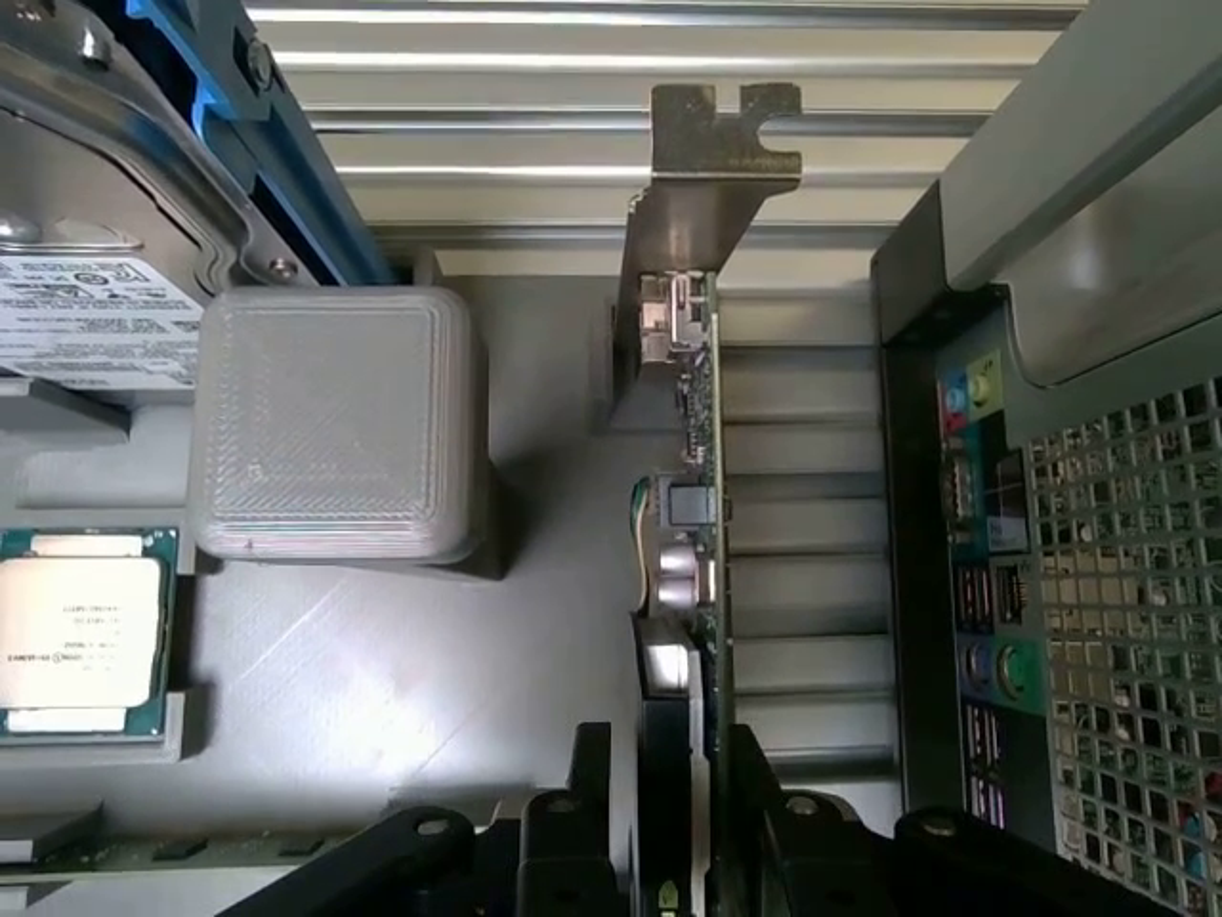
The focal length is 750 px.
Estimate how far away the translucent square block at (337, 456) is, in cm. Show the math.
Actual size ≈ 2.8 cm
Opposite edges: (337, 289), (337, 562)
Size in the image = 562 − 289 = 273 px
Depth = focal length × actual size / size in the image = 750 × 2.8 / 273 = 7.7 cm
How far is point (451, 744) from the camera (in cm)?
20.3
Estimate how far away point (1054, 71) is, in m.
0.138
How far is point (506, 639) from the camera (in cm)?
20.9
